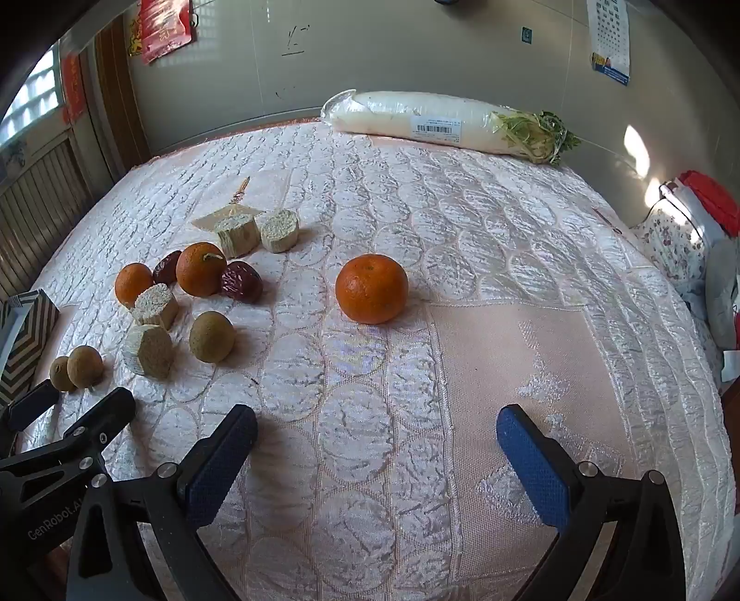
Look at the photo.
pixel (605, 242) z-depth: 7 in.
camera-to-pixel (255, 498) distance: 4 in.
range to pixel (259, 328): 5 in.
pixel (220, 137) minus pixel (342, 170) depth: 6 in.
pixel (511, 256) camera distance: 7 in.
